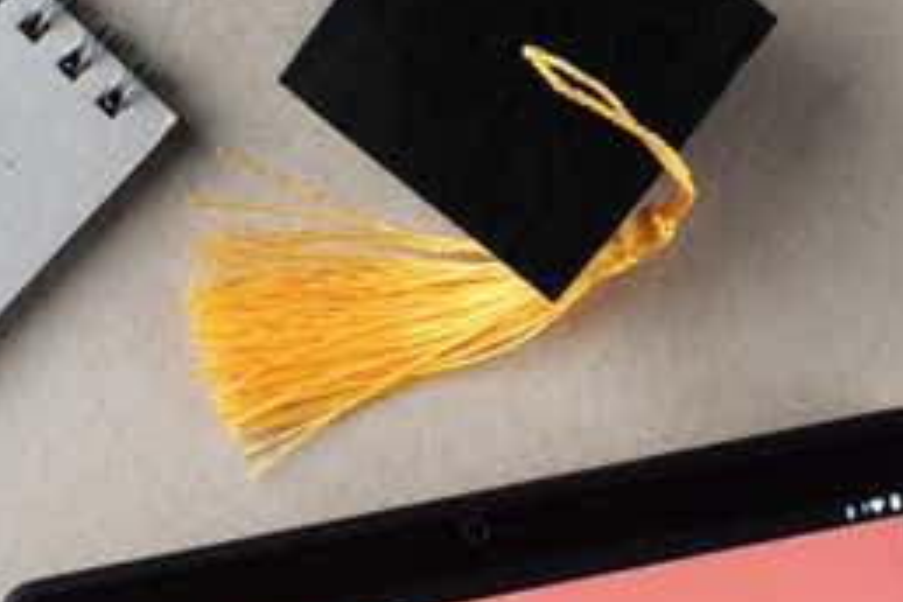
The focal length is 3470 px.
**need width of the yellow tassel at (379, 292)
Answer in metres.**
0.040 m

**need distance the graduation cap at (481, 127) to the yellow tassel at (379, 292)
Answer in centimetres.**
3.8 cm

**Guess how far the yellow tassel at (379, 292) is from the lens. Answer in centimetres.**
57.5 cm

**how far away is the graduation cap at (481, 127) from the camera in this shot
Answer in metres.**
0.552 m

